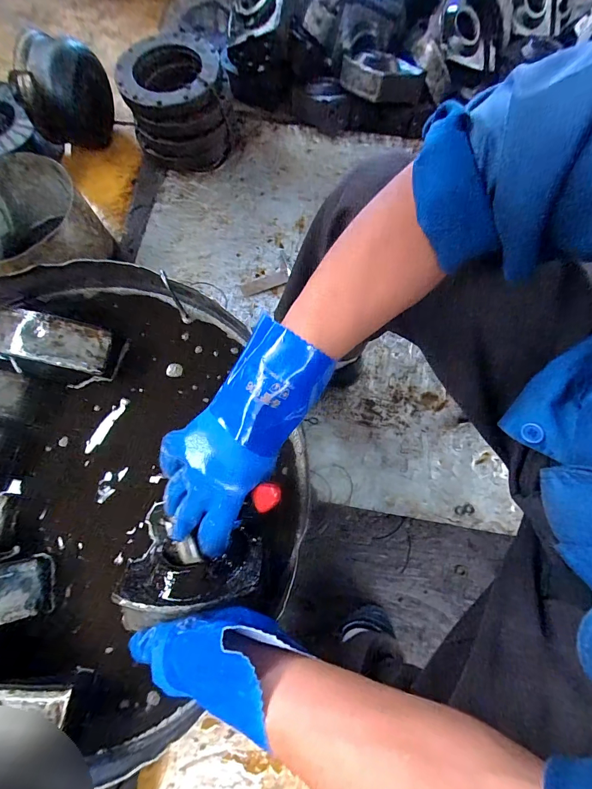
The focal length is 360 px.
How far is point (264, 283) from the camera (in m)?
0.938
